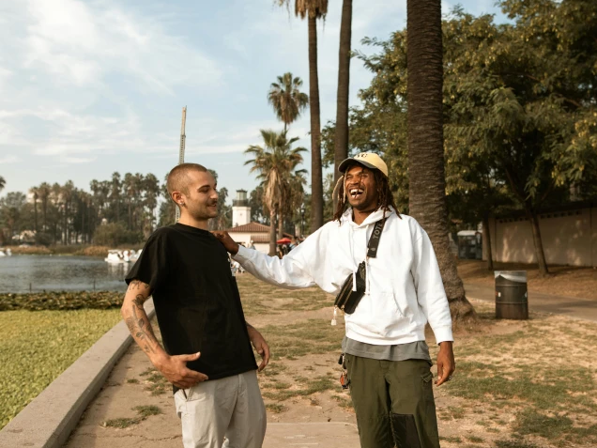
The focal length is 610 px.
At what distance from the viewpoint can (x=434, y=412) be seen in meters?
2.98

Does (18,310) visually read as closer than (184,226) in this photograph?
No

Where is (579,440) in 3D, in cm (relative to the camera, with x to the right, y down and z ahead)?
(224, 173, 485)

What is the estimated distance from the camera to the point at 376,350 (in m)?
2.99

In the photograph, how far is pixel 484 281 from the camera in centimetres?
2418

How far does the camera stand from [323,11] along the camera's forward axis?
23548mm

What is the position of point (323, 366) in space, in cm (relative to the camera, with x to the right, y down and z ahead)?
(32, 183, 780)

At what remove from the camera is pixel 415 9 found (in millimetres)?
9930

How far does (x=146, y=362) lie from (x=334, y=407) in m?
3.18

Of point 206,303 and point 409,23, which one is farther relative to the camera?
point 409,23

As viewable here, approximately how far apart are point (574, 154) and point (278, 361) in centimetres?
1045

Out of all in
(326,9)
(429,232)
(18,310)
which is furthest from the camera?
(326,9)

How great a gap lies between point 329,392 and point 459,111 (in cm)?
1311

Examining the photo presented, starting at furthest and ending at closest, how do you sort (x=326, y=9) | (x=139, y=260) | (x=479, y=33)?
1. (x=326, y=9)
2. (x=479, y=33)
3. (x=139, y=260)

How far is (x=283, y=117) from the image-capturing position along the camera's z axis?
49.3 metres

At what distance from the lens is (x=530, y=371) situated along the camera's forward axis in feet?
24.0

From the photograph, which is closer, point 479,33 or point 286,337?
point 286,337

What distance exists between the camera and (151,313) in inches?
470

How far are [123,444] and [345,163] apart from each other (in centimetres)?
299

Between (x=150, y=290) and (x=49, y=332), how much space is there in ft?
29.1

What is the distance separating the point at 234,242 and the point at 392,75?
17278 mm

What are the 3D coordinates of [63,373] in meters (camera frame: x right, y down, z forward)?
(-2.53, 1.61, 6.50)

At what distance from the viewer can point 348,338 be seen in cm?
315
